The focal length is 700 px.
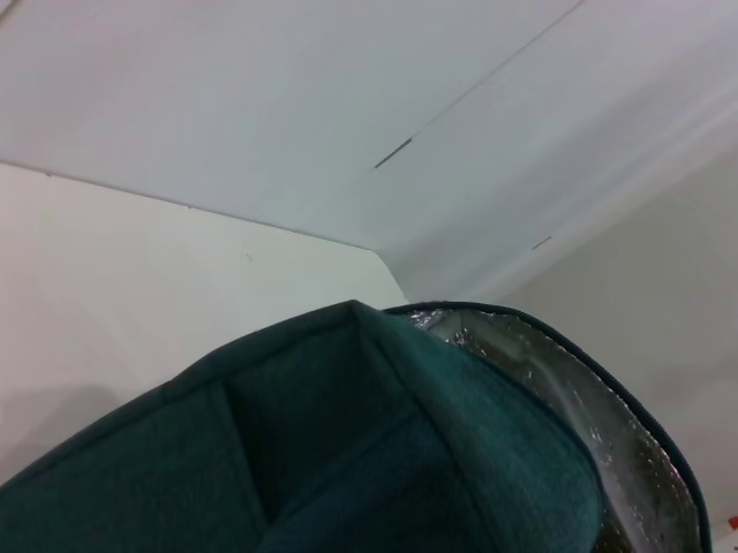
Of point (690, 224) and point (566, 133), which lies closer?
point (566, 133)

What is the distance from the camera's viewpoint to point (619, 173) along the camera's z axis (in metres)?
1.140

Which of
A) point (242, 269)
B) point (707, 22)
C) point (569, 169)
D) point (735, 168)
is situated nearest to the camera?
point (242, 269)

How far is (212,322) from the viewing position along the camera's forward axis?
476 mm

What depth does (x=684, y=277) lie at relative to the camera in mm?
1496

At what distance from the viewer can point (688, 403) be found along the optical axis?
4.939 ft

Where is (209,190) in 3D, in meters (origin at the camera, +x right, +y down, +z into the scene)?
(-0.116, -0.068, 0.534)

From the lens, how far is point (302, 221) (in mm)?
673

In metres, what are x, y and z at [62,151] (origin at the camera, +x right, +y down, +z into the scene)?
(-0.174, -0.075, 0.412)

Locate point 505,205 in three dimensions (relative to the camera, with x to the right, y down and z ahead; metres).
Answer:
(0.198, -0.103, 0.968)

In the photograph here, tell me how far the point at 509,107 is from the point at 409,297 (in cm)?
53.4

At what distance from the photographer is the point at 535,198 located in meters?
1.013

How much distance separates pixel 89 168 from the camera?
0.438 metres

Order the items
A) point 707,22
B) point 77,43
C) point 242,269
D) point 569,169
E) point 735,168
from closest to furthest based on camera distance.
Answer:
point 77,43 < point 242,269 < point 707,22 < point 569,169 < point 735,168

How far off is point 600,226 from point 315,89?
111.5 cm

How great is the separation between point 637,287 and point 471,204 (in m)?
0.793

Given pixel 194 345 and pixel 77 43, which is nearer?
pixel 77 43

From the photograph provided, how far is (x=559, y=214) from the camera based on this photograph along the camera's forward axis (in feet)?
3.864

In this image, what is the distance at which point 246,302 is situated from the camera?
1.739 ft

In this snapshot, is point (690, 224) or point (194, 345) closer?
point (194, 345)

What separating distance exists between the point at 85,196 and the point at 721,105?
3.228 feet

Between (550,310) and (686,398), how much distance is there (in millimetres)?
331

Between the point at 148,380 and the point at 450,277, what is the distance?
83.3cm
